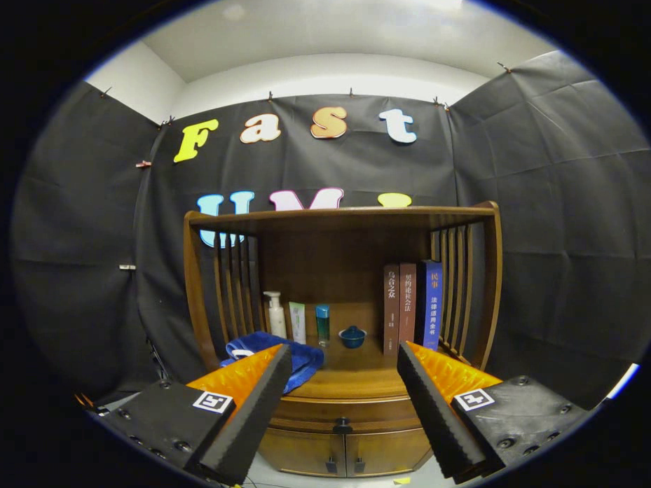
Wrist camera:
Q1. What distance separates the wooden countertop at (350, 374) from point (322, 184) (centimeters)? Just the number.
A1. 95.1

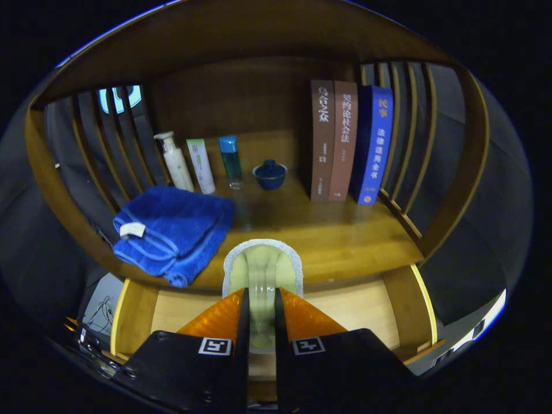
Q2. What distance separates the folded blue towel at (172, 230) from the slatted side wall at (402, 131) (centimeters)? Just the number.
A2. 43.0

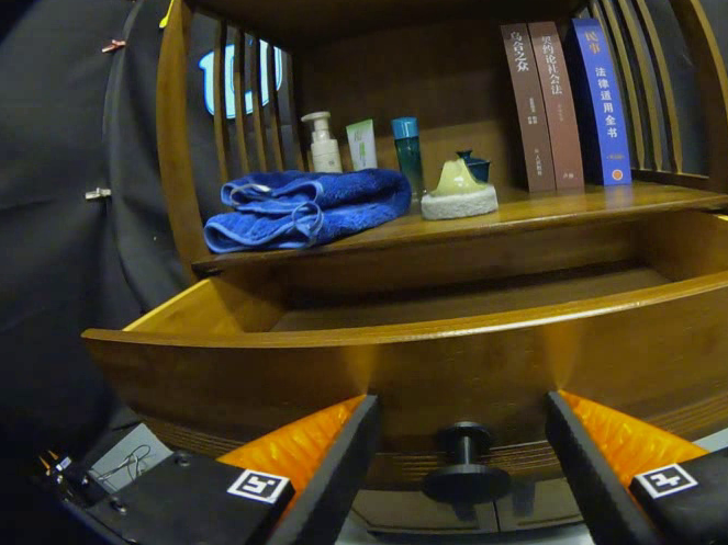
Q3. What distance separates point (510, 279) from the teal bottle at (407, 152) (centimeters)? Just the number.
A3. 25.7

